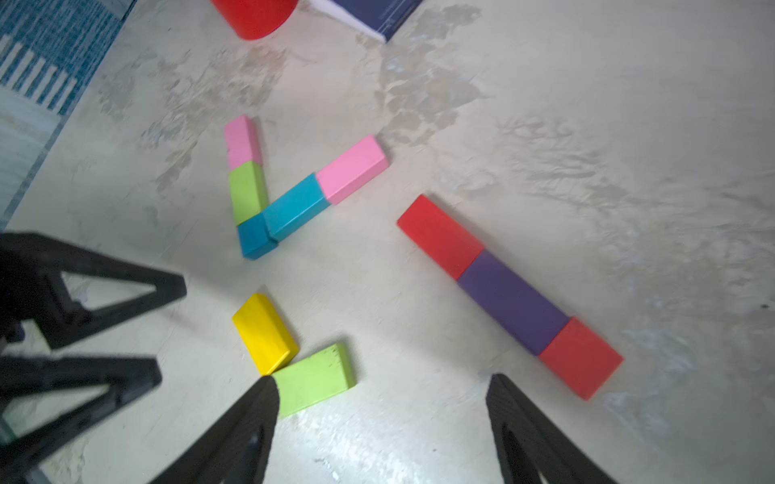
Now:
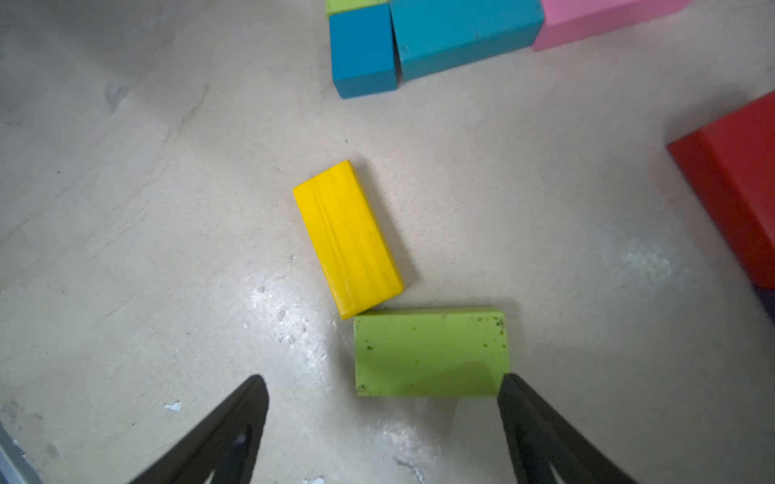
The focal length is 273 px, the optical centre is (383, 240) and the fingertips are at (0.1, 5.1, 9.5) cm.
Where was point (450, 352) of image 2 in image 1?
[315, 375]
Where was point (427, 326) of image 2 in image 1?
[303, 365]
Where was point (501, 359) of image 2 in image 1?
[339, 369]
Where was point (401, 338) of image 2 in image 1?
[292, 377]
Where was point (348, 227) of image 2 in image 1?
[258, 326]
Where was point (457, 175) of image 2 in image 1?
[313, 278]
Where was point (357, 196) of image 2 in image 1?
[260, 309]
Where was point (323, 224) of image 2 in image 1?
[246, 330]
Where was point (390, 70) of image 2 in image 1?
[268, 242]
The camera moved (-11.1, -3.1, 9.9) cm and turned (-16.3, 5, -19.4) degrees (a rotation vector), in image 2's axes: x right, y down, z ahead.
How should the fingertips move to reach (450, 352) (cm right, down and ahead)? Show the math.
Same point in image 1: (315, 375)
Lens distortion: small
With the camera's turn undone = (315, 375) rotated by (16.3, -5, 19.4) degrees = (269, 260)
Parallax in x = 269 - 450 = -181 px
Pixels from centre = 269 - 383 = -114 px
Depth = (focal length · move right - pixels from centre · move ahead) / parallax = (273 · (-11.1) - (-114) · 9.9) / (-181) = (-3030.3 - (-1128.6)) / (-181) = -1901.7 / (-181) = 10.5 cm
Right of the camera ≈ 2.6 cm
Down from the camera ≈ 4.0 cm
From the fingertips = (right, down, depth) - fingertips = (2.6, 4.0, 10.5) - (0.1, 5.1, 9.5) = (2.5, -1.1, 1.0) cm
Between the fingers? maybe
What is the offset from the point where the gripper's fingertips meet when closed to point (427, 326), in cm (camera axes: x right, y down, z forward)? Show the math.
Same point in image 1: (303, 365)
Lens distortion: small
With the camera's turn undone = (303, 365) rotated by (16.3, -5, 19.4) degrees = (260, 248)
Parallax in x = 260 - 427 = -167 px
Pixels from centre = 260 - 383 = -123 px
Depth = (focal length · move right - pixels from centre · move ahead) / parallax = (273 · (-11.1) - (-123) · 9.9) / (-167) = (-3030.3 - (-1217.7)) / (-167) = -1812.6 / (-167) = 10.9 cm
Right of the camera ≈ 1.7 cm
Down from the camera ≈ 3.2 cm
From the fingertips = (right, down, depth) - fingertips = (1.7, 3.2, 10.9) - (0.1, 5.1, 9.5) = (1.6, -1.9, 1.4) cm
Between the fingers? no
